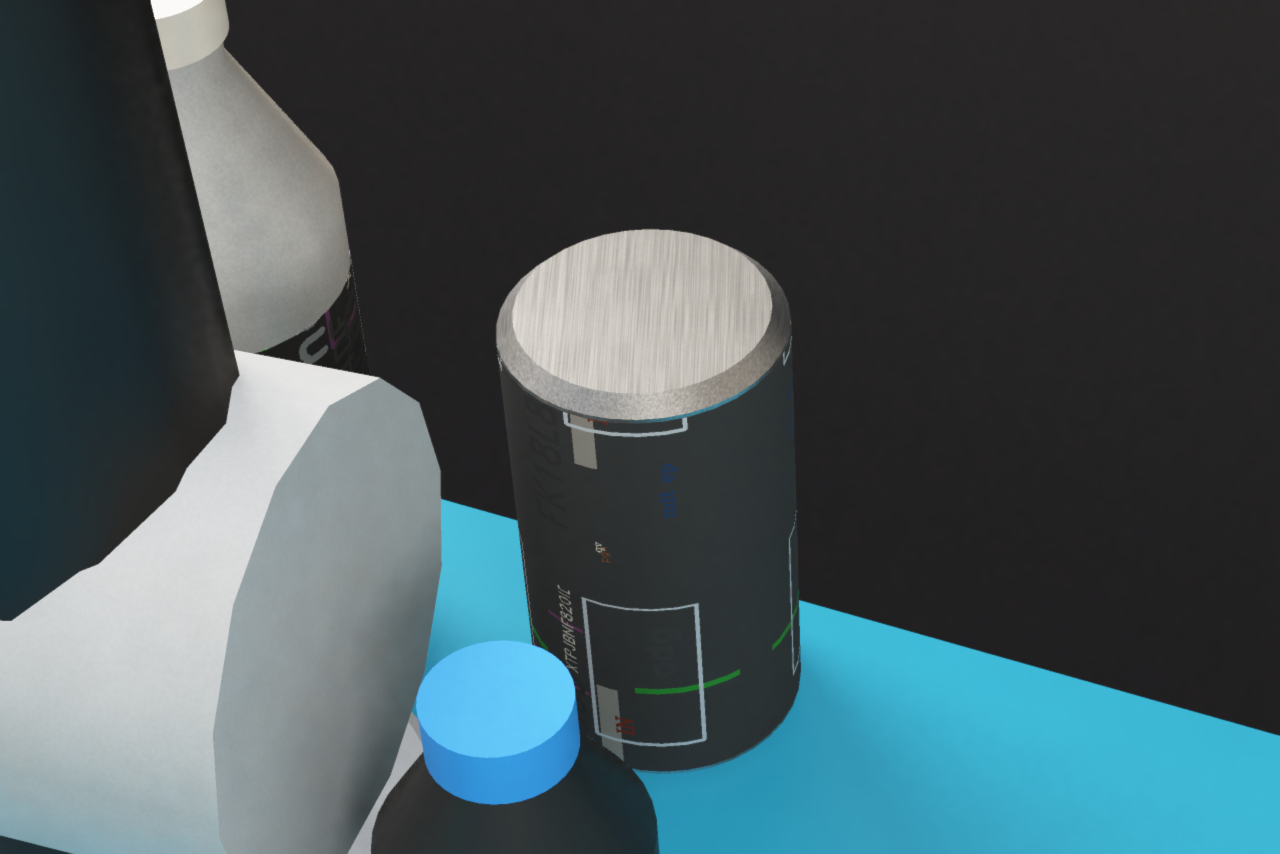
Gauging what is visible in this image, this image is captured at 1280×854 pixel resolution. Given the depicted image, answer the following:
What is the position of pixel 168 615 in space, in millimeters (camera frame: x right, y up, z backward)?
(-86, -34, -504)

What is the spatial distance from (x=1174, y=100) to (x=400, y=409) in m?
0.51

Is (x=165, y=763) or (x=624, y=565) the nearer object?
(x=165, y=763)

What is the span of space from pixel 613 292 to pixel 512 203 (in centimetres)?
55.1

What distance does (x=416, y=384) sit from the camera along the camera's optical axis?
1267 mm

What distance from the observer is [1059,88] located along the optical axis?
1009 millimetres

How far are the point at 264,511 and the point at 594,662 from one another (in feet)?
0.52

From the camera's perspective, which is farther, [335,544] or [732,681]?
[732,681]

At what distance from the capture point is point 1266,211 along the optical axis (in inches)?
39.52

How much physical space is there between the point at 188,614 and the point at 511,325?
13.7 cm

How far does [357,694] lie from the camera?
56.6 cm

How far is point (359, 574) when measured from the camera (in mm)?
555

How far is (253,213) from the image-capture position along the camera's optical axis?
60.6 centimetres

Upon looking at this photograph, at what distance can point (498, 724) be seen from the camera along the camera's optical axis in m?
0.52

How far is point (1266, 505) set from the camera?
109.2 centimetres

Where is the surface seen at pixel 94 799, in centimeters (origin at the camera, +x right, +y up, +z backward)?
(-10.2, -7.0, -51.9)

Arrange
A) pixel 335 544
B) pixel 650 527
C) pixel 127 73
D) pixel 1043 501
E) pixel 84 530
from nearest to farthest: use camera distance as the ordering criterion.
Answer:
pixel 127 73 < pixel 84 530 < pixel 335 544 < pixel 650 527 < pixel 1043 501
